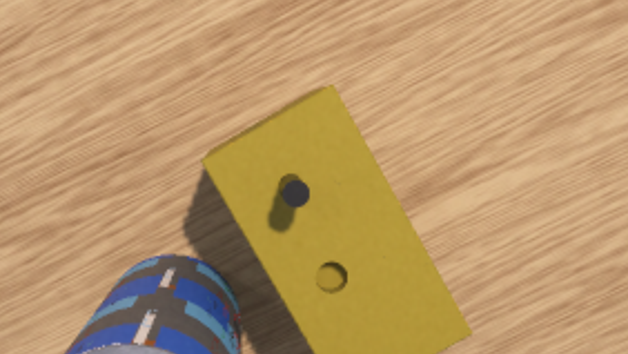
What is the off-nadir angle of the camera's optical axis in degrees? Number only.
7
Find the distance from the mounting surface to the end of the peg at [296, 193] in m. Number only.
0.024
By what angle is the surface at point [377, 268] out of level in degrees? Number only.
0
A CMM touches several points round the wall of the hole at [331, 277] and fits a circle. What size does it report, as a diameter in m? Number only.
0.010
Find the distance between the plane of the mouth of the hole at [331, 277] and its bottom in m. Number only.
0.007
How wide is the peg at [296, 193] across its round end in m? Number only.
0.007
